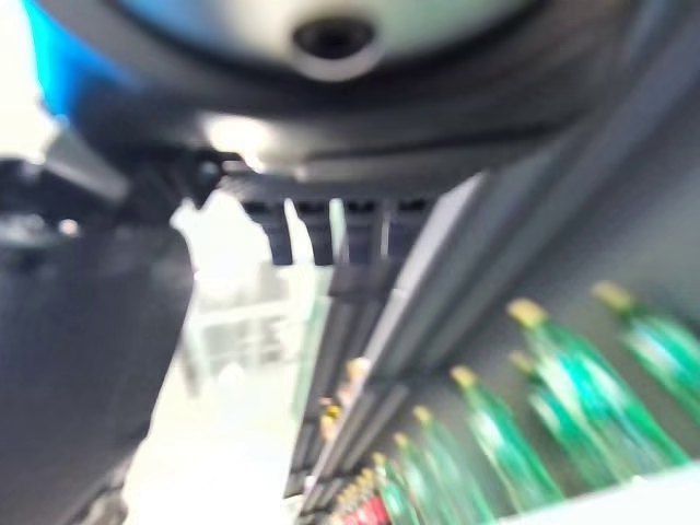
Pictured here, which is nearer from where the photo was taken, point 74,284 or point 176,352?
point 74,284

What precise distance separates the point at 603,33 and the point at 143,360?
11.1cm

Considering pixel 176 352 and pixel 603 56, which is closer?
pixel 603 56

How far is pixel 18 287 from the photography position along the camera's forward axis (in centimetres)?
6.0

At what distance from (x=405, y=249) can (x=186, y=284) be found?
6.7cm

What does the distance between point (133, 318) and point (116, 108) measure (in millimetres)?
49

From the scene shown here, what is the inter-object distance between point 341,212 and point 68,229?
0.06 m

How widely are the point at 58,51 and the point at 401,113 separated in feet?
0.15

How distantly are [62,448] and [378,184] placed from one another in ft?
0.28

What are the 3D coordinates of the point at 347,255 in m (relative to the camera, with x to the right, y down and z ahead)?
(-0.001, -0.006, 0.114)

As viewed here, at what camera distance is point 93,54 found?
0.04m

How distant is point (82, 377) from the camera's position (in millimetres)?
70

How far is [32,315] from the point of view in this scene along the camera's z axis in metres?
0.06

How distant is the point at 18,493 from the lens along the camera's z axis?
0.06 metres

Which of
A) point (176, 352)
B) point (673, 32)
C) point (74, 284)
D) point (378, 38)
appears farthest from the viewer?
point (673, 32)

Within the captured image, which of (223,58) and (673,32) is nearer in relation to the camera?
(223,58)

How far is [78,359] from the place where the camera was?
68 mm

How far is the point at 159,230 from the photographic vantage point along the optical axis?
7.3 cm

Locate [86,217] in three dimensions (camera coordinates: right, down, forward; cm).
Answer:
(-5.0, -1.1, 6.3)

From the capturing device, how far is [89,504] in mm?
122

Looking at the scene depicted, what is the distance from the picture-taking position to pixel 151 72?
0.145ft

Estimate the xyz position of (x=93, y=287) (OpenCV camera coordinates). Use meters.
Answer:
(-0.052, 0.003, 0.067)

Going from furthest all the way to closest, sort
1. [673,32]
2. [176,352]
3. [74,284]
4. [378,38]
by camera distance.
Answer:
1. [673,32]
2. [176,352]
3. [74,284]
4. [378,38]
